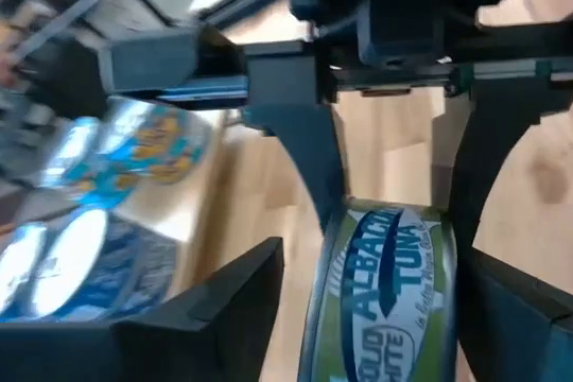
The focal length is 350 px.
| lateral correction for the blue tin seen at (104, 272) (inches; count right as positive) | -6.5 |
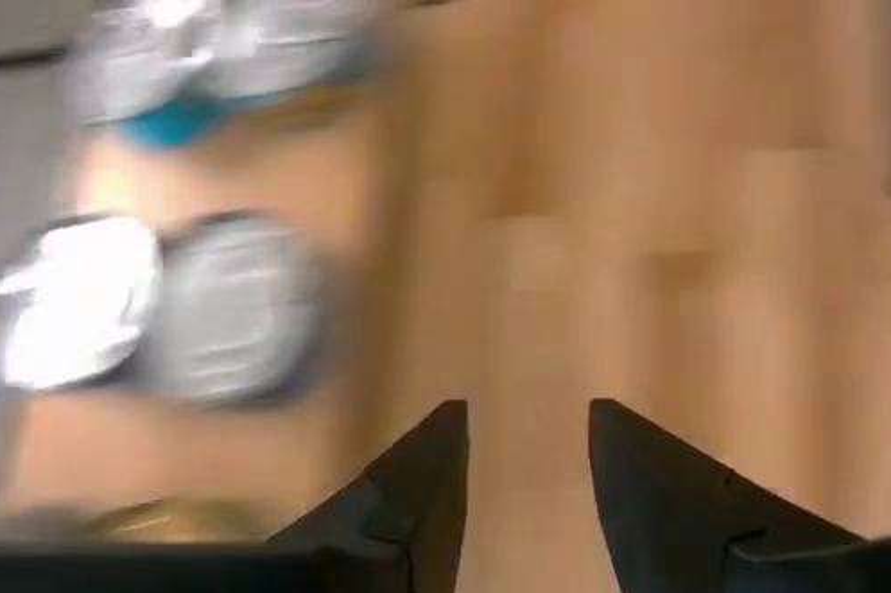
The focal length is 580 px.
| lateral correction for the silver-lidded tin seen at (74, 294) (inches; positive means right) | -7.8 |
